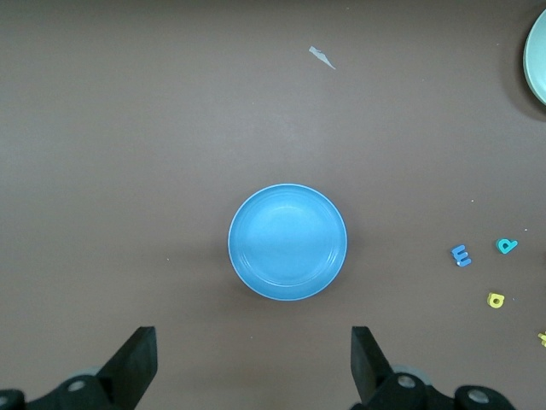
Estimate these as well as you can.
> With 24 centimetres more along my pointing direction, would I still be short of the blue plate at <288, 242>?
Yep.
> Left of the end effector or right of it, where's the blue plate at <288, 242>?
Right.
